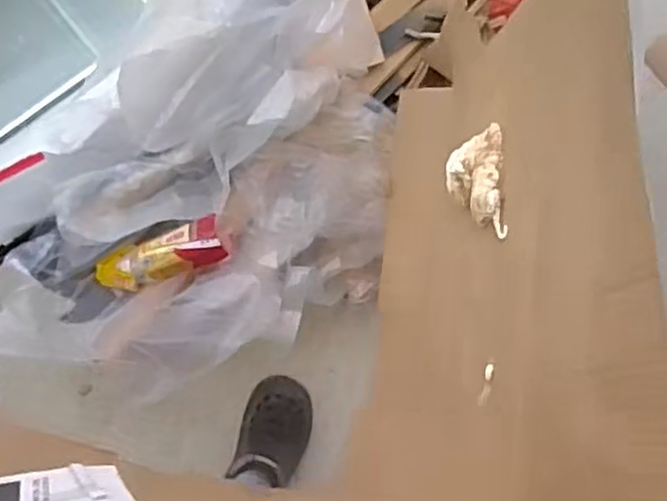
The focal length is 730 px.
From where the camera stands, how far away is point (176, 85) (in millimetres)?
1032

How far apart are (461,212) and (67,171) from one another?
612mm

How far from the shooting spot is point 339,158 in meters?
1.189

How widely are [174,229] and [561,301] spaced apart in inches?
24.73

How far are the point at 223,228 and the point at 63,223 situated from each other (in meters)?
0.248

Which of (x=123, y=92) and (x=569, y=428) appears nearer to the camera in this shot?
(x=569, y=428)

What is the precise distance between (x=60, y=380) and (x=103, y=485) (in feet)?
1.999

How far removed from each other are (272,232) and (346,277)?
0.579 feet

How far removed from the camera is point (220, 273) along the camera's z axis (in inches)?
45.10

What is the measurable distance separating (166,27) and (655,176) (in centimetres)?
100.6

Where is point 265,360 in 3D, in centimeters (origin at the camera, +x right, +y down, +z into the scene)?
(-12.1, 19.7, 132.2)

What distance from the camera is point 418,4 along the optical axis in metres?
1.279

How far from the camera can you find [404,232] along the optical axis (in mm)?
1179

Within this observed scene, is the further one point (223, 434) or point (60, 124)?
point (223, 434)

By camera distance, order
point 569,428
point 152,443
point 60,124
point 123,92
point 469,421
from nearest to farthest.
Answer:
point 569,428 → point 469,421 → point 123,92 → point 60,124 → point 152,443

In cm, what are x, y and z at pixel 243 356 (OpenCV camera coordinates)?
(-15.8, 18.8, 130.8)

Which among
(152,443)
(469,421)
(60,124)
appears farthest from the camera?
(152,443)

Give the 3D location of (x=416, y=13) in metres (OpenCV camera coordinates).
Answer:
(0.147, -0.423, 1.282)

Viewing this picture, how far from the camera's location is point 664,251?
1455 mm

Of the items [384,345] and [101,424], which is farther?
[101,424]

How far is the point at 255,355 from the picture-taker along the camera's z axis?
1.315 meters

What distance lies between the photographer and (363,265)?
4.085 ft

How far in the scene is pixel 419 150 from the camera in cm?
119.8
